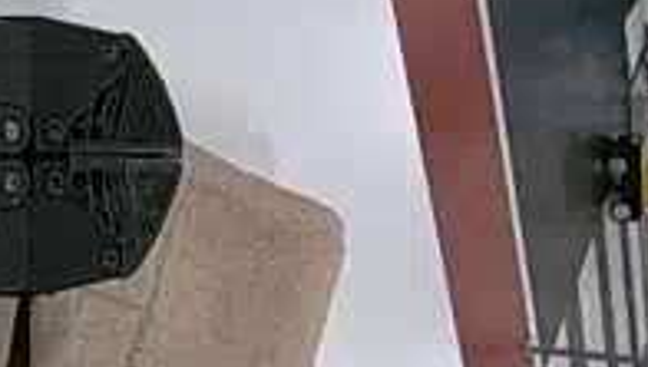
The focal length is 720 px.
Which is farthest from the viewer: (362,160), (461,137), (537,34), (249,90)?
(537,34)

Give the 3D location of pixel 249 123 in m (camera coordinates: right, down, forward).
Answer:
(-0.037, -0.031, 0.379)

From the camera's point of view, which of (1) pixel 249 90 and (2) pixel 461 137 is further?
(2) pixel 461 137

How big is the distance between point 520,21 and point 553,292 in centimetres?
157.0

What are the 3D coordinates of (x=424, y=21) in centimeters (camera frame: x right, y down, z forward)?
(38.9, -62.3, 270.4)

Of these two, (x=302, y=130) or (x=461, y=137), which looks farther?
(x=461, y=137)

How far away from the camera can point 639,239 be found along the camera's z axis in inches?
251.78

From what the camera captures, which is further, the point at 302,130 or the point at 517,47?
the point at 517,47

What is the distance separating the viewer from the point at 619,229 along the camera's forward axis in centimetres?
562.4

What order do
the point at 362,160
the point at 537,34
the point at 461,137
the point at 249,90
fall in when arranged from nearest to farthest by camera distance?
the point at 249,90 < the point at 362,160 < the point at 461,137 < the point at 537,34

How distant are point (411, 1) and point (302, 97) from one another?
90.94 inches

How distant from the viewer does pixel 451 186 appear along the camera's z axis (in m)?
2.997

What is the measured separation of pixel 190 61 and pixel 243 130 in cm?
4.9

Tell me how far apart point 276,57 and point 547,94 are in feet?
12.575

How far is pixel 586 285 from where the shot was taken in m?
4.629

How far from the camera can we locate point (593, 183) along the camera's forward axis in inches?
193.03

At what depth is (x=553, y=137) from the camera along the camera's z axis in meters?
4.049

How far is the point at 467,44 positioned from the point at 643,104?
3.918 meters

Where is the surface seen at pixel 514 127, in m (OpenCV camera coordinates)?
(0.951, -0.281, 3.486)

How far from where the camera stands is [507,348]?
11.181 feet

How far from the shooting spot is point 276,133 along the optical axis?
15.62 inches

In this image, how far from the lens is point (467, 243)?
3143mm

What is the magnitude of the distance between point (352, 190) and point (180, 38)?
16.6 cm
